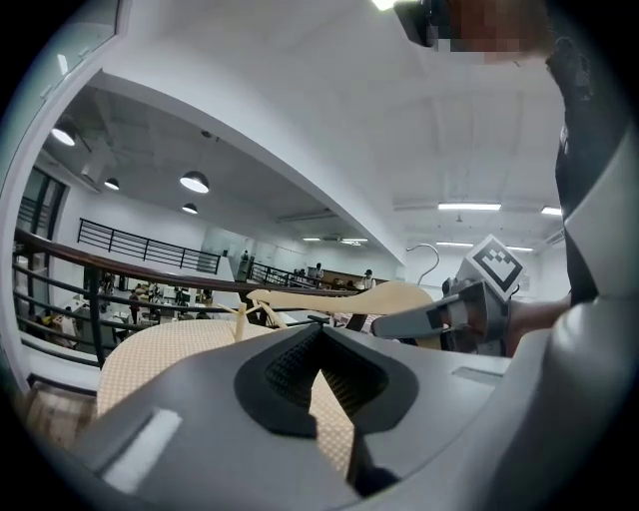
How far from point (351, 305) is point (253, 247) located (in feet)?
24.217

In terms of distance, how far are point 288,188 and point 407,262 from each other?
5.470 m

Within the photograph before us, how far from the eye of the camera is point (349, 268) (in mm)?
6808

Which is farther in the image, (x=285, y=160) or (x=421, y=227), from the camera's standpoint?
(x=421, y=227)

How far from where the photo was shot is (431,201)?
352.1 cm

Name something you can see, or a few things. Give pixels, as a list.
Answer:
- hanger (388, 300)
- dark railing (119, 264)

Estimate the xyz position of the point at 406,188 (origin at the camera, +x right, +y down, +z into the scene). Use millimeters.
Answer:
(2271, -1692, 3404)

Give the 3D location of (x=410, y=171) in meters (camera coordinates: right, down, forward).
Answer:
(2.064, -1.854, 2.838)

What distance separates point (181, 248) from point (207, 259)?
1234 mm

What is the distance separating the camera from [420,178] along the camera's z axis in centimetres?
292.7

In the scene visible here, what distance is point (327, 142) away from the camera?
186.1 centimetres

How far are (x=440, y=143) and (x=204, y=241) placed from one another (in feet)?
26.782

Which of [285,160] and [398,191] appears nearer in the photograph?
[285,160]

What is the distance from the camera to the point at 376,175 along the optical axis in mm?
3269

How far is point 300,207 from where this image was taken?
19.166 ft

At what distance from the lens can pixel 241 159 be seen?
3374mm

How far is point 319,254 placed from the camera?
25.351 ft

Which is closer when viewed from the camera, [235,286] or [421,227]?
[235,286]
